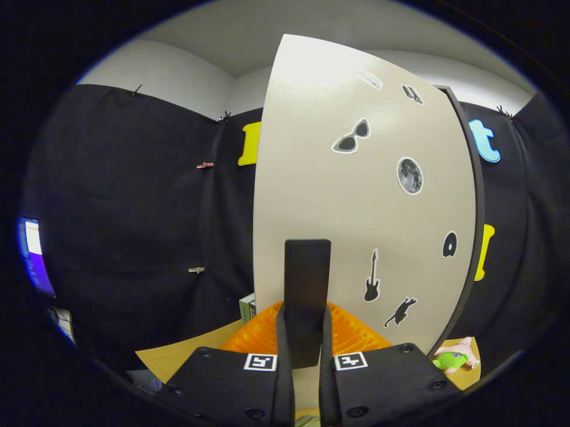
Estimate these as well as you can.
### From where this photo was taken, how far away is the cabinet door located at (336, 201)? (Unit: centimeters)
14.6 centimeters from the camera.

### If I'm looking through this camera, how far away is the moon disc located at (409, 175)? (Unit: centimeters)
Depth: 14.6 centimeters.

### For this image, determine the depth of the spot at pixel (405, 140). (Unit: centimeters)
Approximately 14.7 centimeters.

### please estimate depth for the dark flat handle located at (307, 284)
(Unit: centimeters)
Depth: 11.1 centimeters.

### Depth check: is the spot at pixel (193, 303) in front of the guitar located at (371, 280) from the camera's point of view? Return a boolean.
False

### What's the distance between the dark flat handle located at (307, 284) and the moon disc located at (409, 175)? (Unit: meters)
0.138 meters or so.

